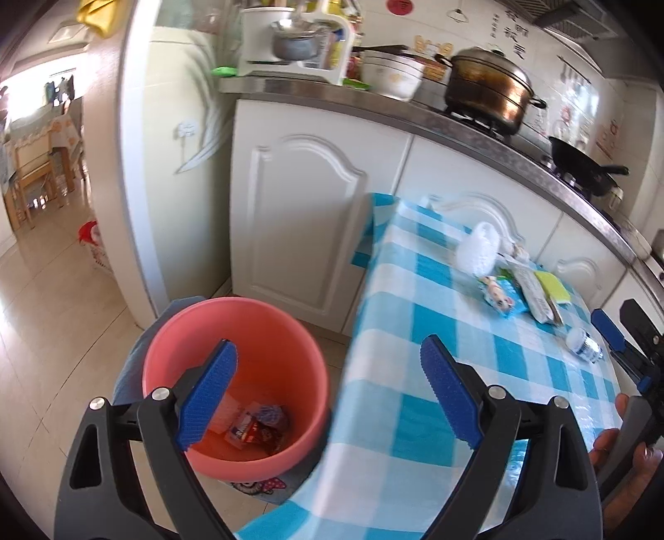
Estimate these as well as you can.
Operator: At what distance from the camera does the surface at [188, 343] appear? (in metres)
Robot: about 0.305 m
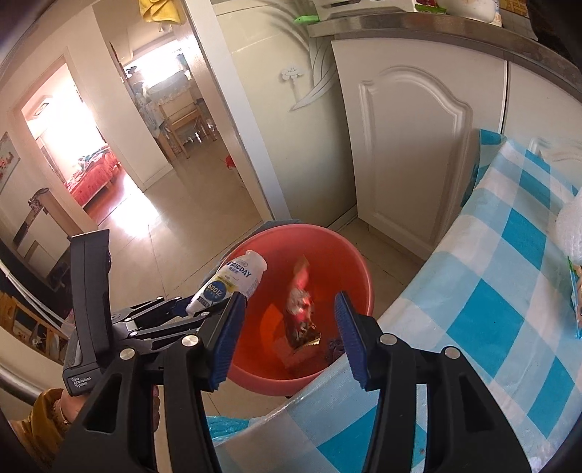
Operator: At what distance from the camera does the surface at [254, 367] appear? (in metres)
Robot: about 0.267 m
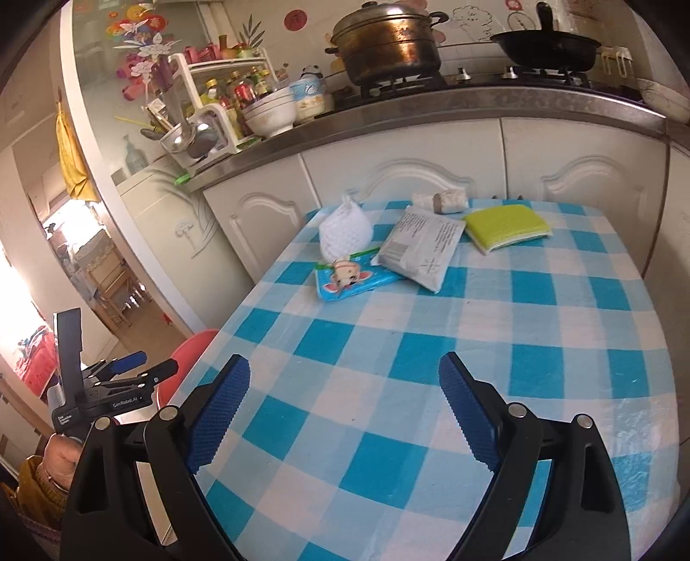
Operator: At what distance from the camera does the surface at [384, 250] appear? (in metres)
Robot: about 0.330 m
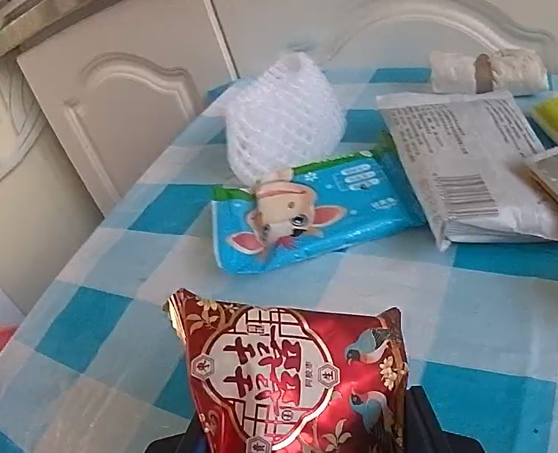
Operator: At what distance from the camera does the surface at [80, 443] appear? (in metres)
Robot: about 0.189 m
